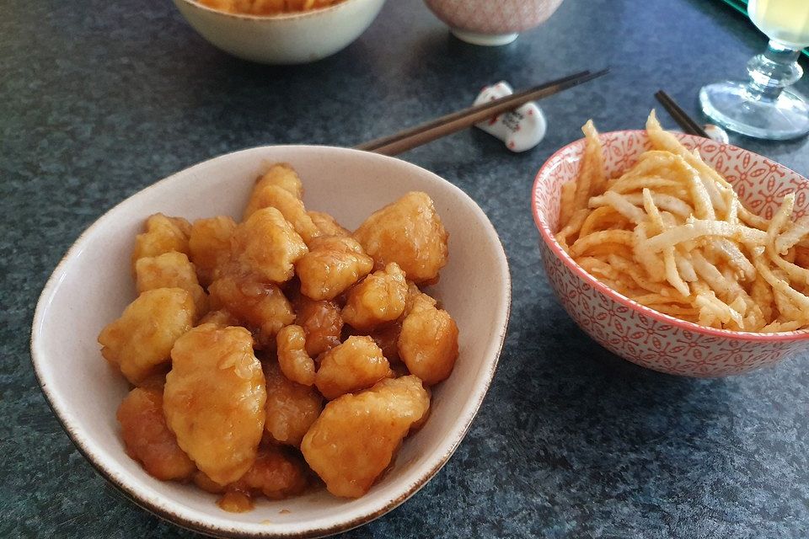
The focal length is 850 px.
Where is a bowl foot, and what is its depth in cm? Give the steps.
Pixel: (484, 38)
Endpoints: (452, 34), (515, 39)
Apparent span = sqrt((515 - 452)^2 + (39 - 34)^2) = 63 px
Physical span ≈ 4.3 cm
Depth = focal length * physical span / apparent span = 850 * 4.3 / 63 = 58.0 cm
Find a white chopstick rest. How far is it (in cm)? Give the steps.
Pixel: (513, 121)
Endpoints: (480, 92), (538, 142)
Apparent span = sqrt((538 - 480)^2 + (142 - 92)^2) = 77 px
Physical span ≈ 4.5 cm
Depth = focal length * physical span / apparent span = 850 * 4.5 / 77 = 49.7 cm
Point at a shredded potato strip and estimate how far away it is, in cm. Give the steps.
Pixel: (705, 231)
Endpoints: (646, 240), (765, 232)
Apparent span = sqrt((765 - 646)^2 + (240 - 232)^2) = 119 px
Physical span ≈ 5.1 cm
Depth = focal length * physical span / apparent span = 850 * 5.1 / 119 = 36.4 cm
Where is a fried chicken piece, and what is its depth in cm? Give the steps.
Pixel: (216, 400)
Endpoints: (210, 324), (223, 484)
Apparent span = sqrt((223 - 210)^2 + (484 - 324)^2) = 161 px
Physical span ≈ 5.8 cm
Depth = focal length * physical span / apparent span = 850 * 5.8 / 161 = 30.6 cm
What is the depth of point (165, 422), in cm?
31.6
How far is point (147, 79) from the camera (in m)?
0.546
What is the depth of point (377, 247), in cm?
35.9
